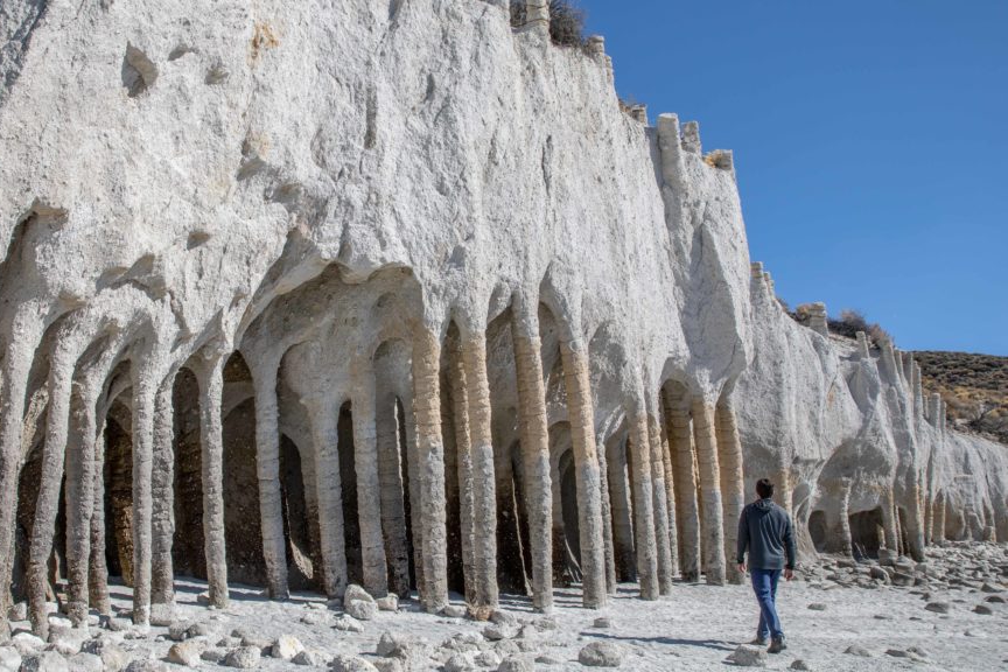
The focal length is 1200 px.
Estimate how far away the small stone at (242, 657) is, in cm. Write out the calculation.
Opposite edges: (224, 658), (261, 656)
True size ≈ 29.2 cm
Size in the image = √((261 - 224)² + (658 - 656)²) = 37 px
Depth = focal length · true size / size in the image = 1200 · 29.2 / 37 = 947.0 cm
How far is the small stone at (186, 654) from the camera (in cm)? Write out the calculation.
Opposite edges: (167, 654), (201, 654)
True size ≈ 26.2 cm
Size in the image = 201 - 167 = 34 px
Depth = focal length · true size / size in the image = 1200 · 26.2 / 34 = 924.7 cm
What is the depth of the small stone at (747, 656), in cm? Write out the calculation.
Opposite edges: (726, 658), (766, 661)
True size ≈ 36.8 cm
Size in the image = √((766 - 726)² + (661 - 658)²) = 40 px
Depth = focal length · true size / size in the image = 1200 · 36.8 / 40 = 1104.0 cm
